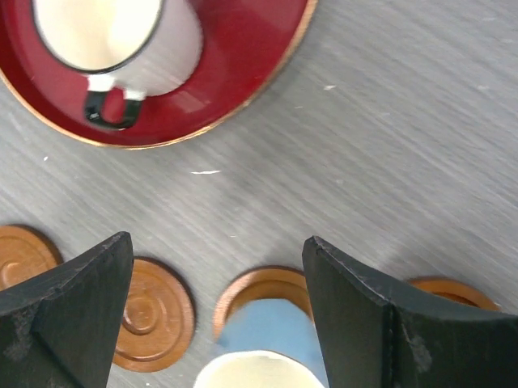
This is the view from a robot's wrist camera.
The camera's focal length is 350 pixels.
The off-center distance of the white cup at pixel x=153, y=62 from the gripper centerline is 42 millimeters to the left.
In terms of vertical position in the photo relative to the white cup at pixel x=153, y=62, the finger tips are further down.
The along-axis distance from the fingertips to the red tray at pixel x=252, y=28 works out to 207 millimeters.
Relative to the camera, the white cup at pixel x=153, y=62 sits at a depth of 226 millimeters.
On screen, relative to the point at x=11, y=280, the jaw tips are higher.
